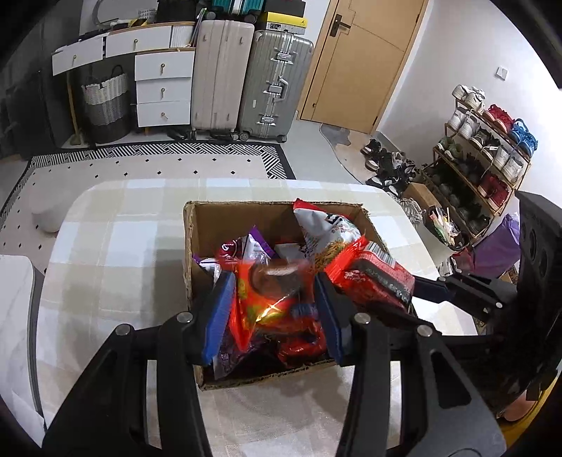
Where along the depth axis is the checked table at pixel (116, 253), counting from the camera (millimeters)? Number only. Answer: 272
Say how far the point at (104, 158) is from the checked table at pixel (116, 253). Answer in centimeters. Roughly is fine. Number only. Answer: 147
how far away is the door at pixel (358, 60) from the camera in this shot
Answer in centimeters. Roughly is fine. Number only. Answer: 172
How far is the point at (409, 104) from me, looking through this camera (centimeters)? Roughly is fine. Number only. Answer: 202
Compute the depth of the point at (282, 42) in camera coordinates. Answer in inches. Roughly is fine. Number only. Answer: 41
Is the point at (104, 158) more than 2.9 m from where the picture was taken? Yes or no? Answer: no
